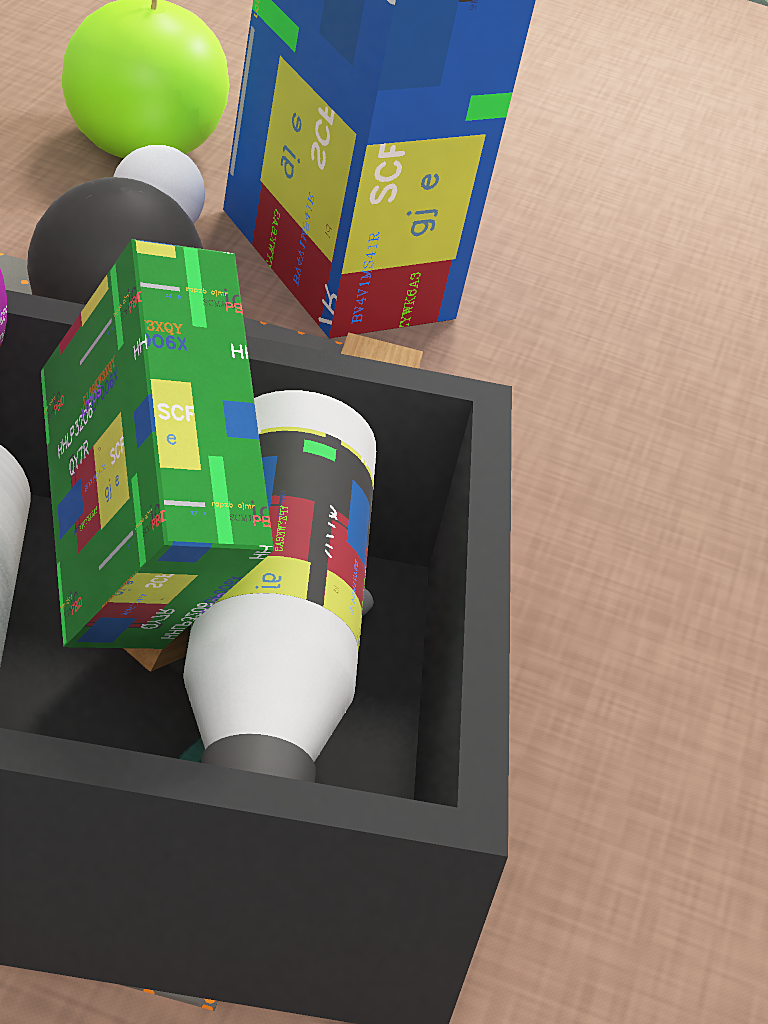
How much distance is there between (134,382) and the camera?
44.3 centimetres

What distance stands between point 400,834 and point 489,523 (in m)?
0.126

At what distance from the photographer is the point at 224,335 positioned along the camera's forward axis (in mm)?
451

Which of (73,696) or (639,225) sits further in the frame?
(639,225)

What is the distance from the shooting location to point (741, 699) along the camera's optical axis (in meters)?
0.591

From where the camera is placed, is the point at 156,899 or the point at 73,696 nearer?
the point at 156,899

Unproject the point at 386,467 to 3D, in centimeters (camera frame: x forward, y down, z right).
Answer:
(58.1, -1.5, 0.1)

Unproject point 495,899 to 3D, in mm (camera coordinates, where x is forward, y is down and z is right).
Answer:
(505, 112, 32)

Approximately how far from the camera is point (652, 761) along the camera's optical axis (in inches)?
22.05

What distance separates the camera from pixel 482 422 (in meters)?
0.554

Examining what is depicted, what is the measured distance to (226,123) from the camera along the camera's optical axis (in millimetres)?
844

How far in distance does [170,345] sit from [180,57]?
1.153 feet

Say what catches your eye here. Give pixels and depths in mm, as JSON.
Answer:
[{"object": "box", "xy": [153, 449], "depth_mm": 429}]

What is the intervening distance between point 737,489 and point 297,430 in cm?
24.6

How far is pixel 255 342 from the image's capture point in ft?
1.855

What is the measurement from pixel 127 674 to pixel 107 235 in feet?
0.577

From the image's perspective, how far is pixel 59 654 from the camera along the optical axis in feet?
1.778

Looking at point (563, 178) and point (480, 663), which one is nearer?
point (480, 663)
